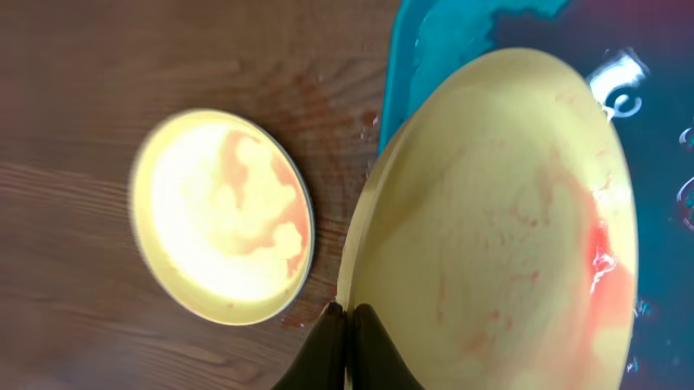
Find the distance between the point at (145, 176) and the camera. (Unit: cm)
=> 32.5cm
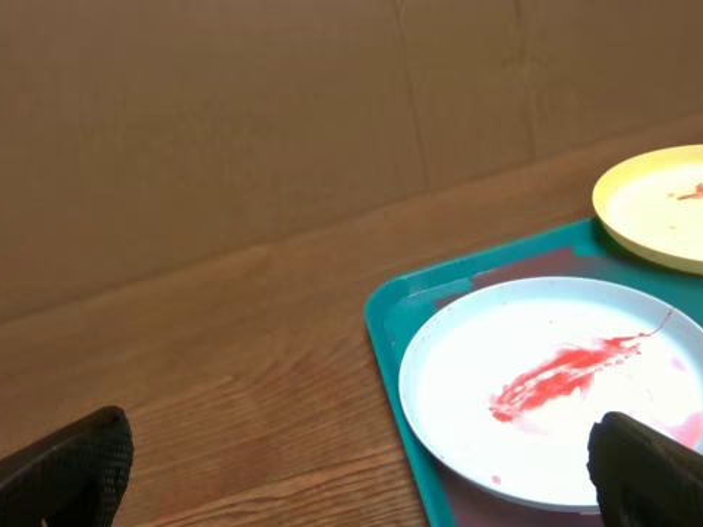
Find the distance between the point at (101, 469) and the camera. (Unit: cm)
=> 8.5cm
